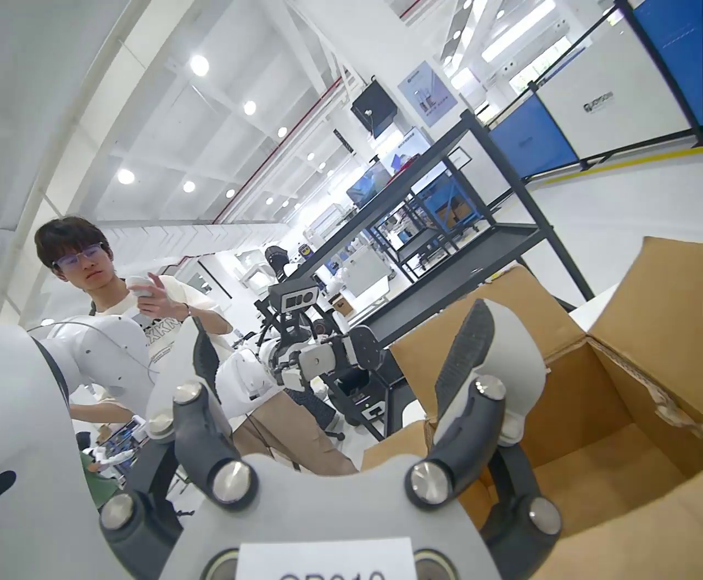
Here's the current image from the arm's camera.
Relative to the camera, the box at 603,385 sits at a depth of 305 millimetres.
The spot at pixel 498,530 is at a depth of 64 millimetres.
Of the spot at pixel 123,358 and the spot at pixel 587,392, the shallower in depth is the spot at pixel 587,392.
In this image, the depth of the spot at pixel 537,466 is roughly 357 millimetres.
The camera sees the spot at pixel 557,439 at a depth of 340 millimetres.
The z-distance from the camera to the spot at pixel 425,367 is 381 millimetres.
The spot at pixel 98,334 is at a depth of 416 millimetres.
